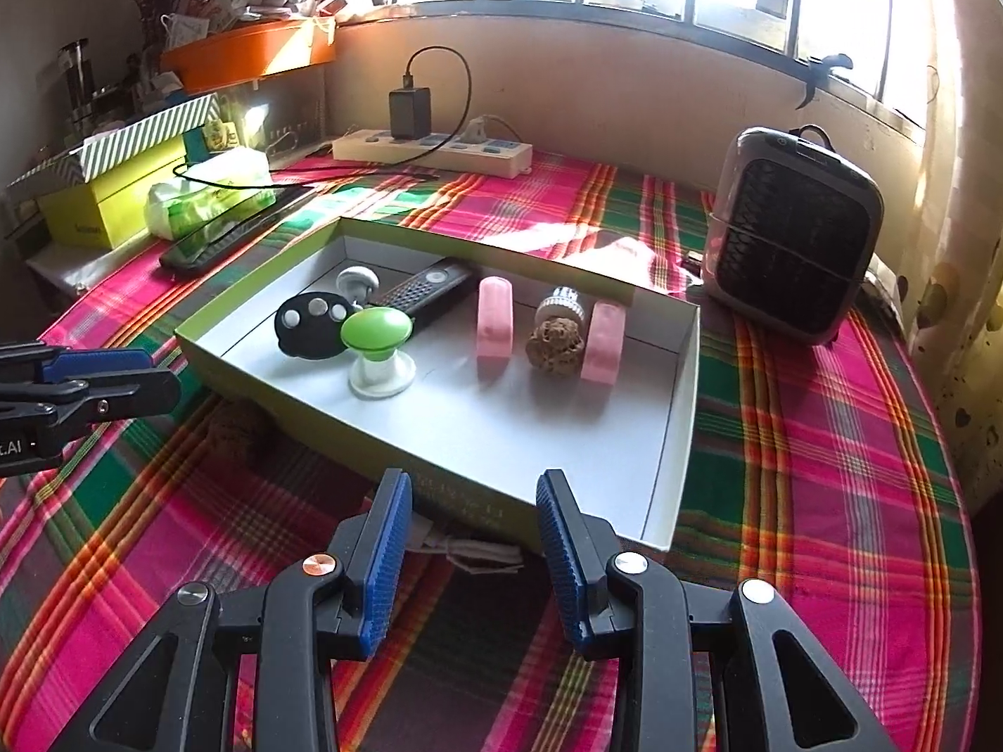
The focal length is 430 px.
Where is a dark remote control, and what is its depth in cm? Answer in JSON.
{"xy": [431, 292], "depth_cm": 23.0}
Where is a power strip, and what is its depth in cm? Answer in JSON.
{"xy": [494, 156], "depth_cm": 42.3}
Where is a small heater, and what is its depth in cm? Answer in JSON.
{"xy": [798, 217], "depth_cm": 19.5}
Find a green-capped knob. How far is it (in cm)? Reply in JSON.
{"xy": [376, 330], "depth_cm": 19.2}
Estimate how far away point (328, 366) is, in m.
0.22
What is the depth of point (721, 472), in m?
0.17
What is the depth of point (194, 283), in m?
0.29
